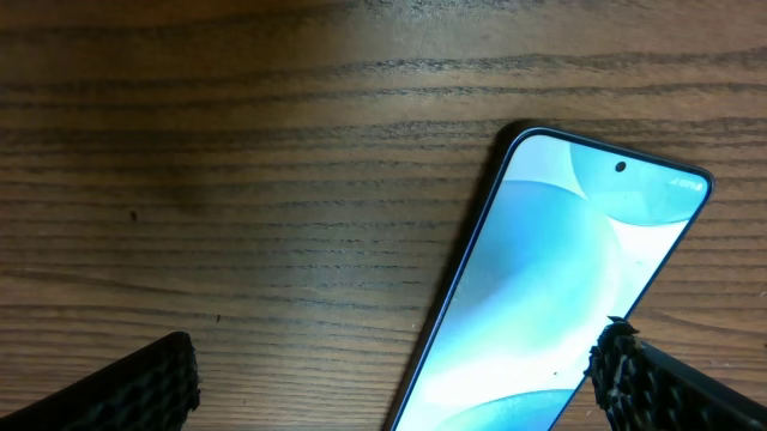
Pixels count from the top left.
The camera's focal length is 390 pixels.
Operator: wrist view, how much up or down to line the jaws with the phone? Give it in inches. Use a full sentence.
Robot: In the eye-in-hand camera, the up/down gap between the gripper's aim and the phone is 0.8 inches up.
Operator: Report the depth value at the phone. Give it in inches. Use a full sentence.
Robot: Seen from the camera, the phone lies at a depth of 4.9 inches.
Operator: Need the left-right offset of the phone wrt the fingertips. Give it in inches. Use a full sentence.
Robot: Taken left-right from the claw, the phone is located 2.6 inches right.
